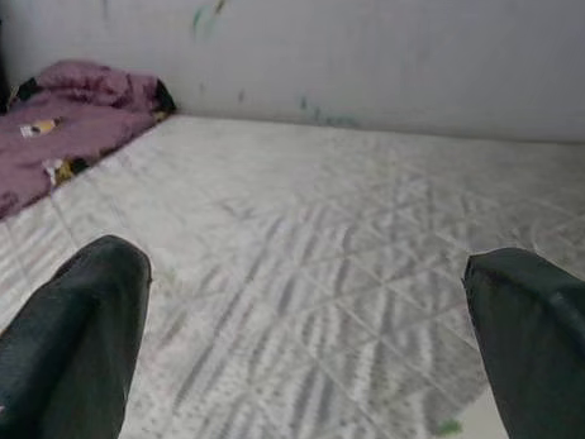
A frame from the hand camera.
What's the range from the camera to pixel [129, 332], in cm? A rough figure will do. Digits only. 9
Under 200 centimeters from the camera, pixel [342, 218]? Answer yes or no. Yes.
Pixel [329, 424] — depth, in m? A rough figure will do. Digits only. 0.54
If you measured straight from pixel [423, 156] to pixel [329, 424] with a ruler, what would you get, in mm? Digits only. 820
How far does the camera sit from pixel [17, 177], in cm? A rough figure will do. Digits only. 107
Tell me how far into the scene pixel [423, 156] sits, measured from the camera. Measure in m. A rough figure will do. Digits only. 1.23
